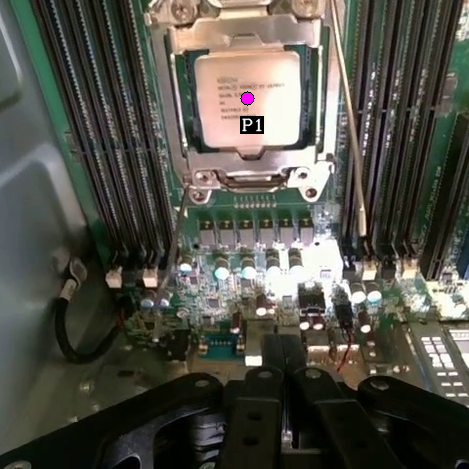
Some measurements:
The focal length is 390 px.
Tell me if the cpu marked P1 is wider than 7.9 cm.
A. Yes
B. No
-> B.
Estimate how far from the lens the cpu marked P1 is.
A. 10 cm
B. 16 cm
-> B.
